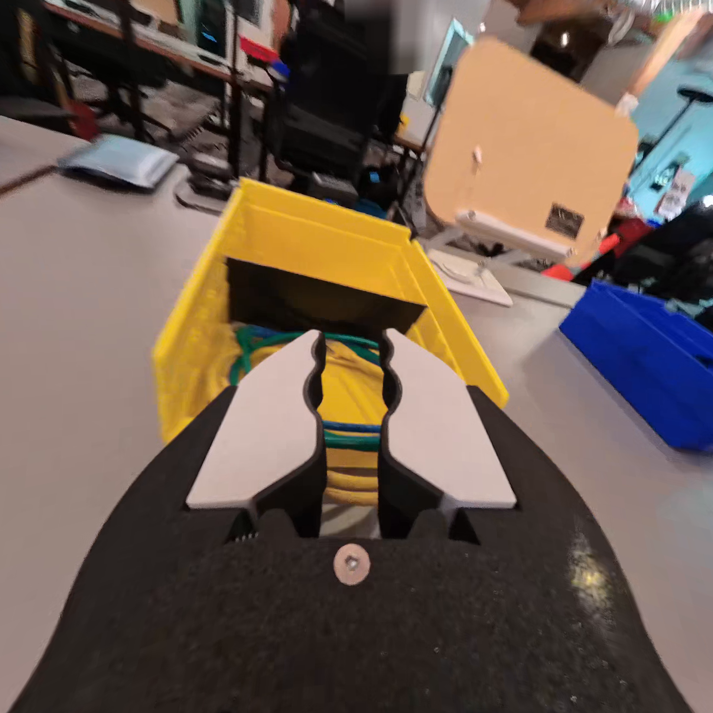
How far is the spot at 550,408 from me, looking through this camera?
In camera coordinates, the spot at 550,408 has a depth of 390 mm.

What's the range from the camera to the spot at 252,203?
Seen from the camera, the spot at 252,203 lies at a depth of 345 mm.

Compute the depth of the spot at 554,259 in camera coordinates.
Seen from the camera, the spot at 554,259 lies at a depth of 505 mm.

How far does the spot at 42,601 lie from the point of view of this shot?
In this image, the depth of the spot at 42,601 is roughly 143 mm.

